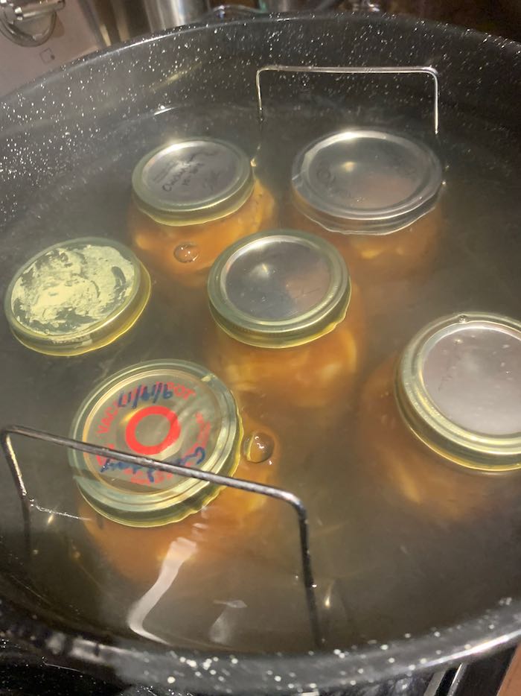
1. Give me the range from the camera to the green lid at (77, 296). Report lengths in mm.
410
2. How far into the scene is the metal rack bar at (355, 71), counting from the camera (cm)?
43.7
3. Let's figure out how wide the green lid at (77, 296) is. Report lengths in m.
0.071
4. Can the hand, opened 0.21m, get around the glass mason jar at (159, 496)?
yes
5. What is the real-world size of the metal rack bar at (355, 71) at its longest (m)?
0.095
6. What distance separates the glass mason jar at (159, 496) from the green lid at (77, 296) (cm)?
11.8
